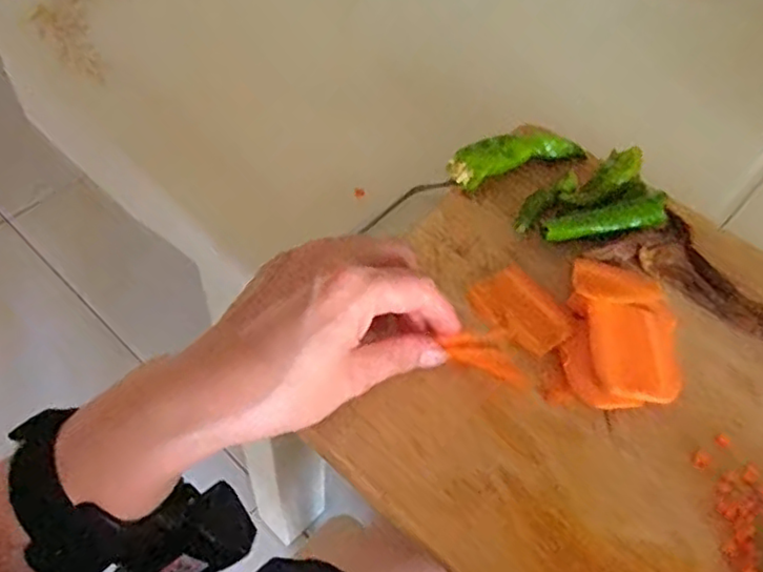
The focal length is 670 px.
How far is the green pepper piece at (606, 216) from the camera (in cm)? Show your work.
Endpoints: (542, 226), (665, 206)
Physical size ≈ 6.8 cm
Apparent size = √((665 − 542)² + (226 − 206)²) = 125 px
Distance = focal length × physical size / apparent size = 670 × 6.8 / 125 = 36.4 cm
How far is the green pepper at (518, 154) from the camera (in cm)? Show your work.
Endpoints: (449, 178), (572, 141)
Physical size ≈ 7.5 cm
Apparent size = √((572 − 449)² + (178 − 141)²) = 128 px
Distance = focal length × physical size / apparent size = 670 × 7.5 / 128 = 39.3 cm
